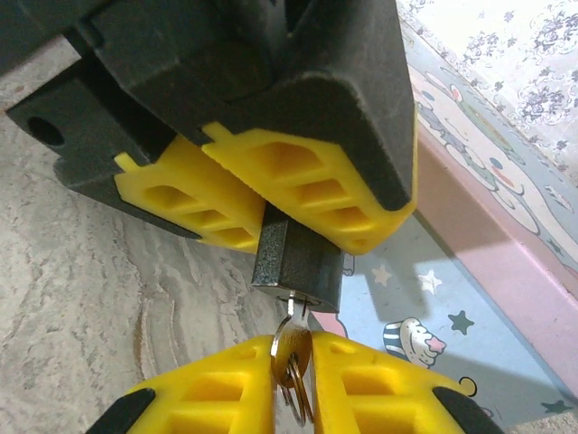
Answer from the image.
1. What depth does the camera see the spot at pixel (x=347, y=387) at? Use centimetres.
~7.0 cm
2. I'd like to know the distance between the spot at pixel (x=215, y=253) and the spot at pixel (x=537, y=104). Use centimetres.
~51.9 cm
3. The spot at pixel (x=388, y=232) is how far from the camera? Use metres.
~0.078 m
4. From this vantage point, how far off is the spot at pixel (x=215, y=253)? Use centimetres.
~14.8 cm
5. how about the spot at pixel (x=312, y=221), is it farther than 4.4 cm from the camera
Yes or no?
yes
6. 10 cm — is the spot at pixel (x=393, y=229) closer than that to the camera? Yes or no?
yes
